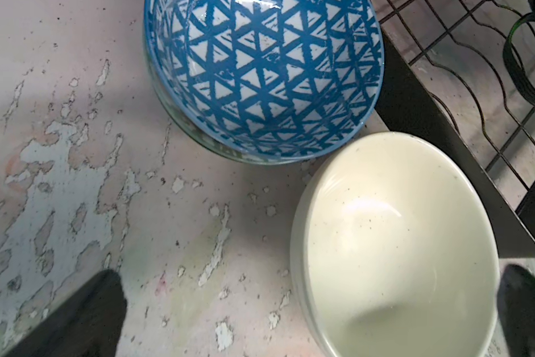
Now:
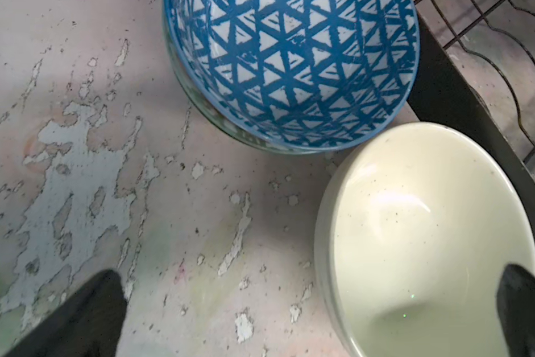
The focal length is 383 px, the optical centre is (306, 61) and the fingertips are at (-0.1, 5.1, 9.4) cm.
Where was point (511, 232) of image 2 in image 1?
[476, 233]
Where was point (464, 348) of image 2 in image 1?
[434, 347]
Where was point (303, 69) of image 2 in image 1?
[278, 85]
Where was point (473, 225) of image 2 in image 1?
[441, 228]
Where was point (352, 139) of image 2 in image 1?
[322, 148]
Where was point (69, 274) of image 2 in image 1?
[51, 290]
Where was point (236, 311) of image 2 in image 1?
[217, 320]
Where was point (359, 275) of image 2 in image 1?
[333, 281]
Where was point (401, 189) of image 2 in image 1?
[374, 197]
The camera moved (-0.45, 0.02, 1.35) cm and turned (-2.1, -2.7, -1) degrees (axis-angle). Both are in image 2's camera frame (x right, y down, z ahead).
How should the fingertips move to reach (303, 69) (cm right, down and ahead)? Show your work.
In image 1: (278, 85)
Lens distortion: small
With the camera's turn undone = (278, 85) rotated by (2.1, 2.7, 1) degrees = (296, 71)
Parallax in x = 296 - 303 = -7 px, too small to triangulate
Depth by eye ≈ 20.8 cm
Right of the camera = (x - centre x) * depth / focal length = (303 - 306) * 20.8 / 383 = -0.2 cm
Down from the camera = (y - centre y) * depth / focal length = (69 - 61) * 20.8 / 383 = 0.4 cm
Offset = (right, down, depth) - fingertips = (-0.2, 0.4, 20.8) - (-0.1, 5.1, 9.4) = (-0.1, -4.7, 11.4) cm
Between the fingers? no
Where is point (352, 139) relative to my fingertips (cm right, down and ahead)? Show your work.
In image 1: (322, 148)
Lens distortion: small, but non-square pixels can throw off triangulation
Depth by eye ≈ 15.4 cm
Right of the camera ≈ 1.9 cm
Down from the camera ≈ 2.9 cm
Offset = (right, down, depth) - fingertips = (1.9, 2.9, 15.4) - (-0.1, 5.1, 9.4) = (2.0, -2.2, 6.0) cm
Between the fingers? no
